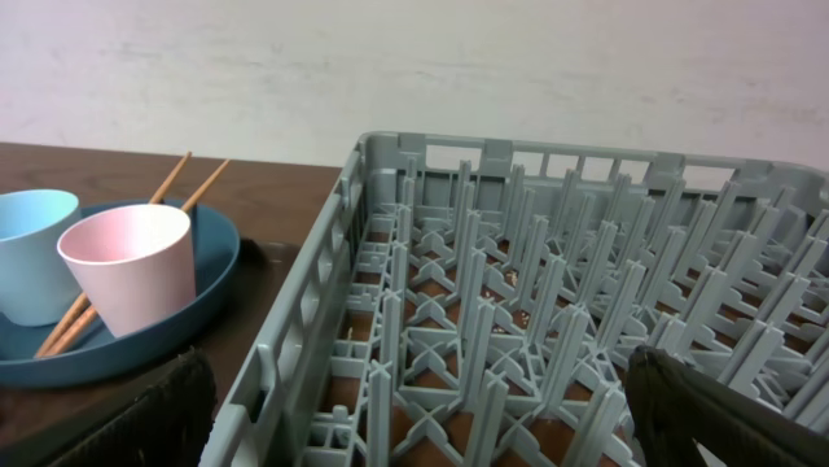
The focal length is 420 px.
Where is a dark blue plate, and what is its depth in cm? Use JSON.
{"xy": [101, 356], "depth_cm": 24.9}
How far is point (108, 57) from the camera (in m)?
0.560
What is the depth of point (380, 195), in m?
0.476
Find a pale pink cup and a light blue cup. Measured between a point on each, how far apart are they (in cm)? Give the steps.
Pale pink cup: at (124, 248), depth ≈ 30.4 cm
Light blue cup: at (39, 212), depth ≈ 31.4 cm
Gap across the image ≈ 7.7 cm
Depth gap = 31.4 - 30.4 = 1.0 cm
Distance = √(gap across the image² + depth gap²) = √(7.7² + 1.0²) = 7.8 cm
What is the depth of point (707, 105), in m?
0.546
